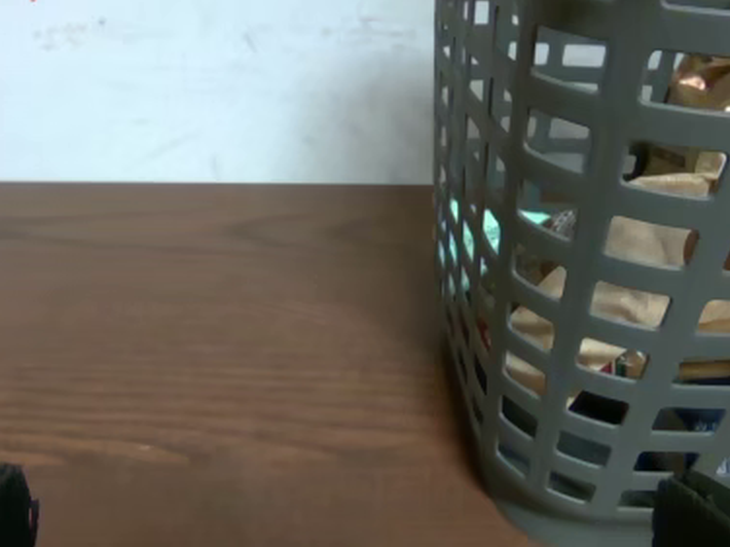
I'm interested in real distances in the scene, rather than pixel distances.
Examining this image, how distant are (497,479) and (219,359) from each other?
0.595 ft

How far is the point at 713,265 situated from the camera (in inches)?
7.13

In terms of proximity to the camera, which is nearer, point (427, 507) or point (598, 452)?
point (598, 452)

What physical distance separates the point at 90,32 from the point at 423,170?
326 mm

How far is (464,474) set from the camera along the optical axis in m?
0.319

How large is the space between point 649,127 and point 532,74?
0.125 ft

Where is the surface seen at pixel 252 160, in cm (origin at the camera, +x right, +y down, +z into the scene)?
(-10.9, -10.9, 60.7)

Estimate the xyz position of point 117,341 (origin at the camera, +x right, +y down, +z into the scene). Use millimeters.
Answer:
(-156, 43, 393)

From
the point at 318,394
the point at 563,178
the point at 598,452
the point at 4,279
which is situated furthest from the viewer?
the point at 4,279

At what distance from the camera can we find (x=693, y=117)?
0.158m

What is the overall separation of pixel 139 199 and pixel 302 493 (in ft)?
1.210

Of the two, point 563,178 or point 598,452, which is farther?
point 598,452

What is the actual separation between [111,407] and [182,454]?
55 mm

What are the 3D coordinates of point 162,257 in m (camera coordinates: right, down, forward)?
(-0.158, -0.012, 0.487)

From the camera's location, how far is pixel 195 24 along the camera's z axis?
536 mm

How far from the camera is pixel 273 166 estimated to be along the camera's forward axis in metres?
0.613

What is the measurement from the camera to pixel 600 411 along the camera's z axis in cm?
24.5

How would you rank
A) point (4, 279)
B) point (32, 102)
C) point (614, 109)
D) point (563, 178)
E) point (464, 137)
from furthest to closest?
point (32, 102) > point (4, 279) > point (464, 137) > point (563, 178) > point (614, 109)

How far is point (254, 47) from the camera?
1.810 feet

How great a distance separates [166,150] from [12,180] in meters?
0.151

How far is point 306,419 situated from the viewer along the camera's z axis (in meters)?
0.346

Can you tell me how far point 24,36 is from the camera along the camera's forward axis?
0.526 meters

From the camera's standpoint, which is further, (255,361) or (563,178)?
(255,361)
